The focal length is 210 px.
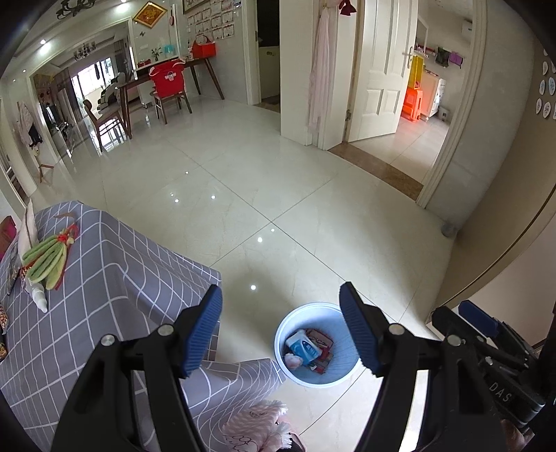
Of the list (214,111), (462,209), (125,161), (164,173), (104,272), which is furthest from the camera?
(214,111)

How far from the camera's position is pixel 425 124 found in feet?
7.389

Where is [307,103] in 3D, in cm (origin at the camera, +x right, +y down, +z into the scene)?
(19.0, -90.0, 129.3)

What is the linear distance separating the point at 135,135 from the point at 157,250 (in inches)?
104.11

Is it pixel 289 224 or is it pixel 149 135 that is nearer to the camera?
pixel 289 224

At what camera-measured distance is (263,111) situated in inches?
82.85

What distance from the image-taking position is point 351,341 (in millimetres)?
540

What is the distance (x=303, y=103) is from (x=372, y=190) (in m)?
0.770

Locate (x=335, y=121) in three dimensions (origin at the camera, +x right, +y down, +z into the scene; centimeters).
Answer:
(41.2, -82.3, 139.5)

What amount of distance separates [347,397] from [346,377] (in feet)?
0.907

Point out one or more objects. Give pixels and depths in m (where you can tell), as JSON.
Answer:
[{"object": "pale blue trash bin", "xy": [344, 374], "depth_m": 0.449}, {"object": "blue-and-white carton", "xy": [303, 347], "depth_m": 0.646}, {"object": "grey checked cloth", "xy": [104, 264], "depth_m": 0.146}, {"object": "small white bottle", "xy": [38, 296]}, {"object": "green plush toy", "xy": [47, 257]}]

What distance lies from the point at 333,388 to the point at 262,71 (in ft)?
9.616

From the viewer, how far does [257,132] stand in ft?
5.701

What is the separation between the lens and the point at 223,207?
1150mm

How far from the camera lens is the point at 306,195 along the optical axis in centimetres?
120.6

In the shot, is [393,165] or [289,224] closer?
[289,224]

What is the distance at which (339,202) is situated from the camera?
116.6 cm

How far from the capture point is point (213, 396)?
160 millimetres
